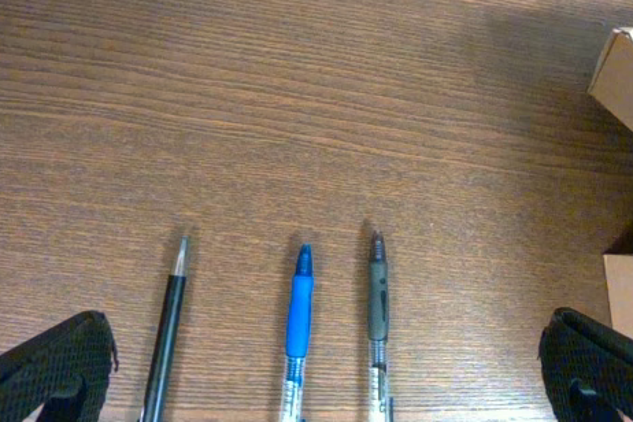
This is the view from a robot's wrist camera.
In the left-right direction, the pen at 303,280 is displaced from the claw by 0.016m to the left.
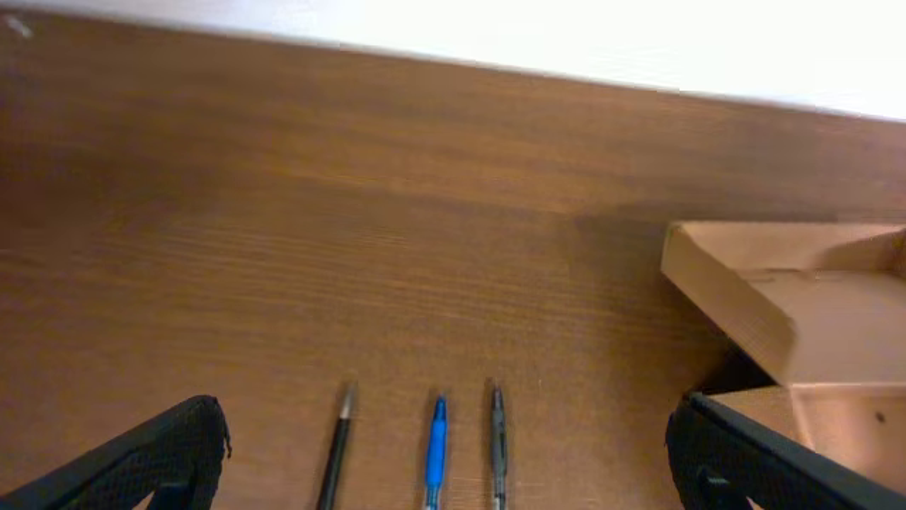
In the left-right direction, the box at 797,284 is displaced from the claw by 0.275m to the right.
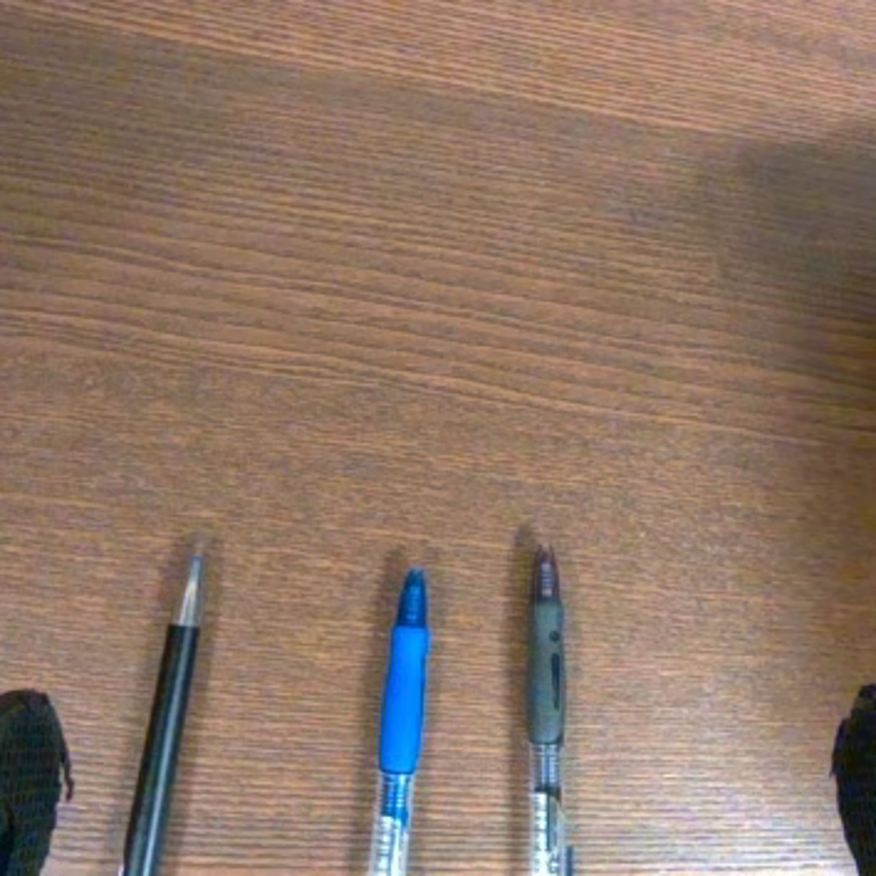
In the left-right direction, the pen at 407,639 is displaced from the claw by 0.016m to the left.
